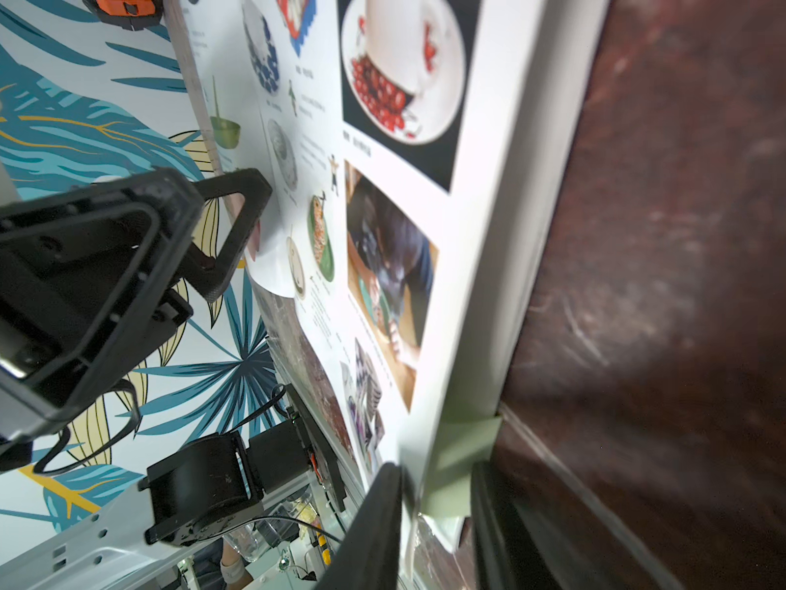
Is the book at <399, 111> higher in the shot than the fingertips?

Yes.

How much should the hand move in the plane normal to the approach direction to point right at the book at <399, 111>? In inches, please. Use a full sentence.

To center the book at <399, 111> on the tool axis, the gripper moves 0.3 in left and 3.5 in up.

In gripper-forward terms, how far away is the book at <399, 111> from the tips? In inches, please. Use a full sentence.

Measured along the approach axis, the fingertips are short of the book at <399, 111> by 0.6 in.

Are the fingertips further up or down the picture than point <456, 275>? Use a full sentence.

In the picture, the fingertips appear further down.

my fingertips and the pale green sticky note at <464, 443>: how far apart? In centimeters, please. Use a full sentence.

The separation between the fingertips and the pale green sticky note at <464, 443> measures 1.7 cm.

